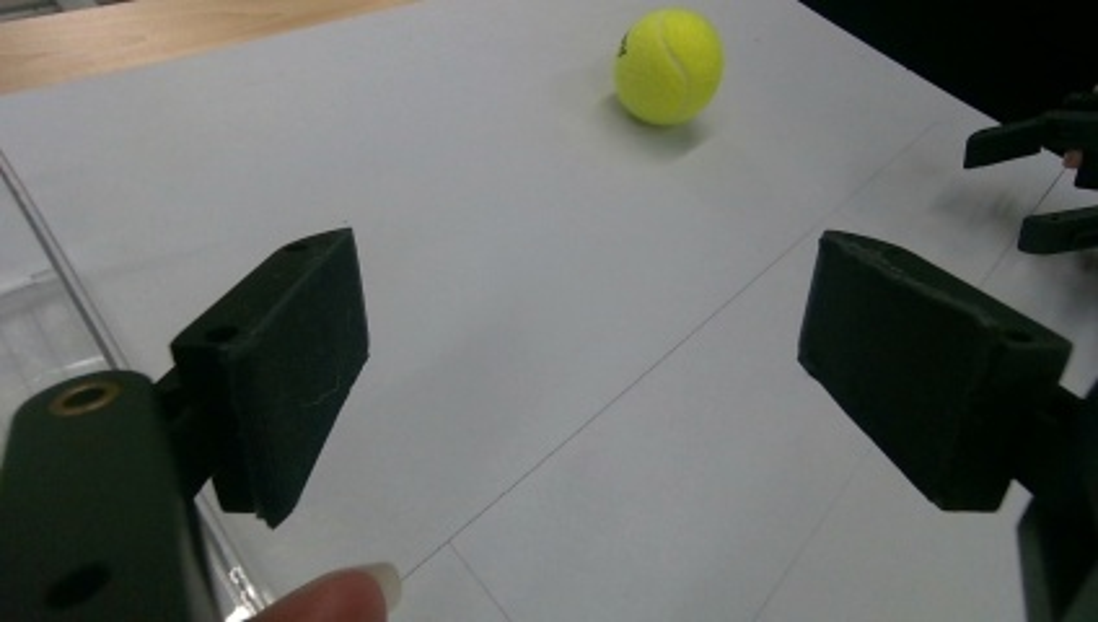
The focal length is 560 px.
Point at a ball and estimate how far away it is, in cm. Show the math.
Location: (669, 66)
Edges: (615, 67), (723, 67)
Span in the image = 723 - 615 = 108 px
Real span ≈ 6.4 cm
Depth = focal length × real span / span in the image = 560 × 6.4 / 108 = 33.2 cm
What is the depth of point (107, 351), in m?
0.206
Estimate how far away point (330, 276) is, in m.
0.089
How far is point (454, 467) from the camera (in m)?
0.208
